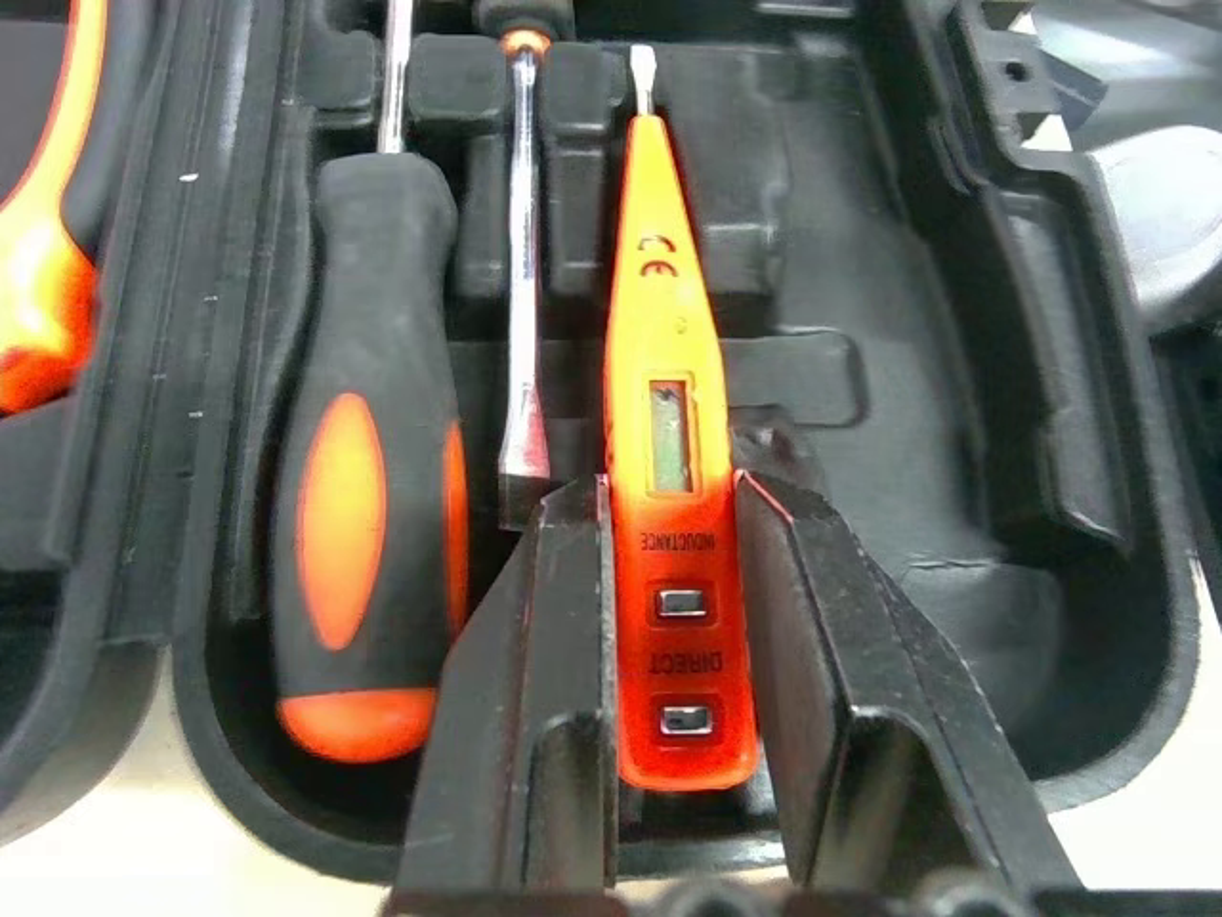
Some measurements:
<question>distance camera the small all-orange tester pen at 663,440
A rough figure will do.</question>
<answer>approx. 4 inches</answer>
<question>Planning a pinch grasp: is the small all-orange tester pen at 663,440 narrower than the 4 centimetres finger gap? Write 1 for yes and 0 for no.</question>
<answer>1</answer>
